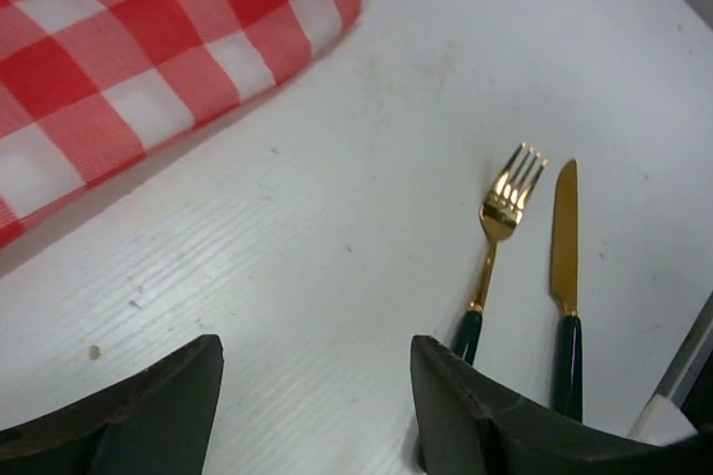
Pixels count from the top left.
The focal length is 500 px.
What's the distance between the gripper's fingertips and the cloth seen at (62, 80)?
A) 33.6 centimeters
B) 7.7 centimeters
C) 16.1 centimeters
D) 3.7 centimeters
C) 16.1 centimeters
